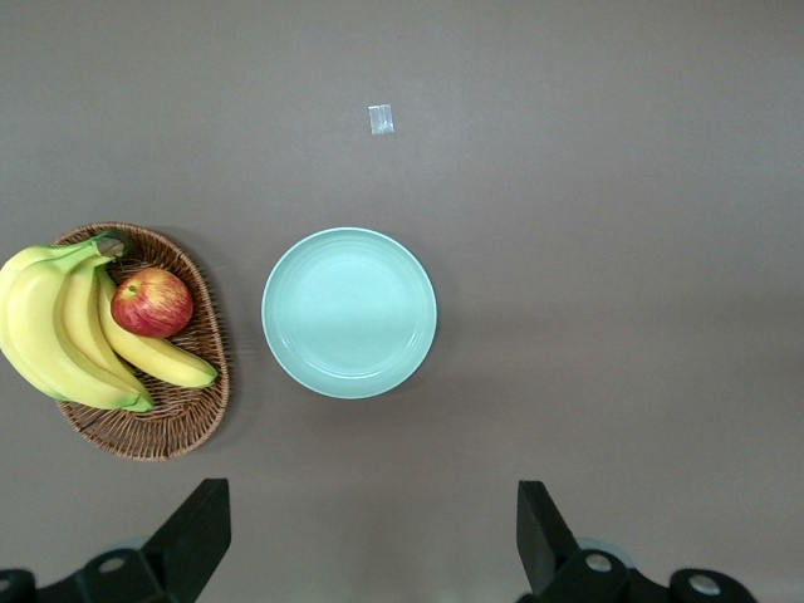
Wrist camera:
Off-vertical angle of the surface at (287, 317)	68 deg
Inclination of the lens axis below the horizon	80 deg
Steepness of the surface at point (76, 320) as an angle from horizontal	41 deg
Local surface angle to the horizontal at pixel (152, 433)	30 deg
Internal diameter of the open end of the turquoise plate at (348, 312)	19 cm
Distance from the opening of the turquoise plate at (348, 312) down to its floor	2 cm
